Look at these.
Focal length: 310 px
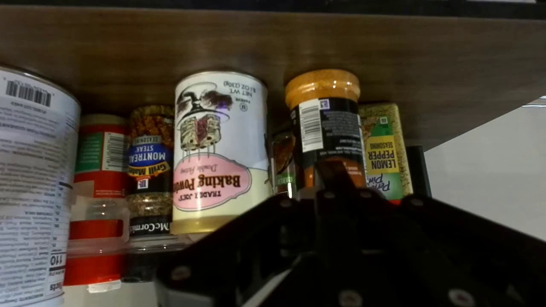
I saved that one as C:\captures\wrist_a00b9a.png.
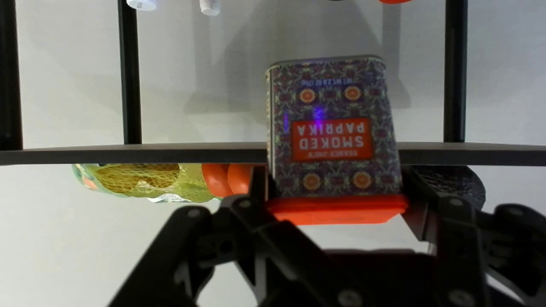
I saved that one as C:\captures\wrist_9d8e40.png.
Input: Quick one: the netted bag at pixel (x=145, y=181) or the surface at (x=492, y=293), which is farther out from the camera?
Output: the netted bag at pixel (x=145, y=181)
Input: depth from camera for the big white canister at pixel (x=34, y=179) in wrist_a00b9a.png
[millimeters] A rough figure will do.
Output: 183 millimeters
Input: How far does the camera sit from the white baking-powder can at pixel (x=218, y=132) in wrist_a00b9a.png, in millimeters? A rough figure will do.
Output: 189 millimeters
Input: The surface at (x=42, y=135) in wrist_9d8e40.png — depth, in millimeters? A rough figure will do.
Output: 721 millimeters
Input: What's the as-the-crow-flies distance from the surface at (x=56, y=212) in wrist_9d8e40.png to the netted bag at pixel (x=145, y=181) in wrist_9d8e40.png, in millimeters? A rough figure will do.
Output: 506 millimeters
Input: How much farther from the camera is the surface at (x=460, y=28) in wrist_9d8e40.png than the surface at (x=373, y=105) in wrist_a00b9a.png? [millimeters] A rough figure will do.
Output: 189 millimeters
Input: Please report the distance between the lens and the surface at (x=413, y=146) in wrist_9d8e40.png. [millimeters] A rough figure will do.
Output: 278 millimeters
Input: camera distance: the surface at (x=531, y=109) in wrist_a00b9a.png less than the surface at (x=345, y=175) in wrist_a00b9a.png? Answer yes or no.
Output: no
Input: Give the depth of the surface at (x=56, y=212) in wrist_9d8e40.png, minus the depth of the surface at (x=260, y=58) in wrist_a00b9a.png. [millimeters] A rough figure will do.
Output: 557 millimeters
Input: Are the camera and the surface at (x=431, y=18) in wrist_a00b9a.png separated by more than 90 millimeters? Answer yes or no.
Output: yes
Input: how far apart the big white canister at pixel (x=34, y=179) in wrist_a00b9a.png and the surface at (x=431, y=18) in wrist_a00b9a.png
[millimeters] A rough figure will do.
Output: 239 millimeters
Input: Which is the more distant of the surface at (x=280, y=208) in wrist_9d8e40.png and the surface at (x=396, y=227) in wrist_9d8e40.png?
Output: the surface at (x=396, y=227) in wrist_9d8e40.png
